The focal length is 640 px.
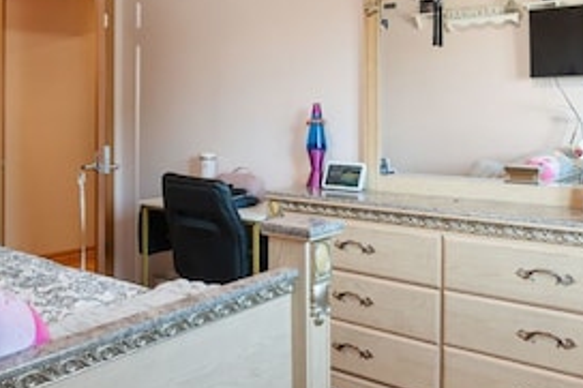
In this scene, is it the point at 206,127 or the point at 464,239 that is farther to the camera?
the point at 206,127

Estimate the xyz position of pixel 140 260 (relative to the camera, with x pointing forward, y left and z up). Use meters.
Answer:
(3.96, 0.95, -0.41)

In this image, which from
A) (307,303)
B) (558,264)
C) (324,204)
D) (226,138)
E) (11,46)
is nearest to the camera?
(307,303)

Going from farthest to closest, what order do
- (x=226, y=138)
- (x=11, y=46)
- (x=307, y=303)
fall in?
(x=11, y=46) > (x=226, y=138) > (x=307, y=303)

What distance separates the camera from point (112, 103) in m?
4.01

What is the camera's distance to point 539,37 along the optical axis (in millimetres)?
2738

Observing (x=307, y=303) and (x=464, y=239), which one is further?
(x=464, y=239)

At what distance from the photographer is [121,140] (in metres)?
4.08

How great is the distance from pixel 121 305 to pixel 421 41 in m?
1.94

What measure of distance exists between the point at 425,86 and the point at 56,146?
9.81 ft

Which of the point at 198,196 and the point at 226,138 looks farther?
the point at 226,138

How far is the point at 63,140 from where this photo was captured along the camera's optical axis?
15.7ft

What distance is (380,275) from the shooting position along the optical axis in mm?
2742

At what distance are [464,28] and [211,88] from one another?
57.5 inches

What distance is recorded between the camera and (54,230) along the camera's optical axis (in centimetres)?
482

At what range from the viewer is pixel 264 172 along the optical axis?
3533mm

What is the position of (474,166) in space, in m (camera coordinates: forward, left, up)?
(2.92, -0.76, 0.14)

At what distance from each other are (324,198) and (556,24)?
115 centimetres

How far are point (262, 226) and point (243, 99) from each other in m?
1.80

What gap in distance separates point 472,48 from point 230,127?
1.38 m

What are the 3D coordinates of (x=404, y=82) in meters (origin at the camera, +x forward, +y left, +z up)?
(3.03, -0.50, 0.52)

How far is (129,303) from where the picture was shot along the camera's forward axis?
1675 mm

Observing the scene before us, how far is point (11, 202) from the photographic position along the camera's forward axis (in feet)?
14.7
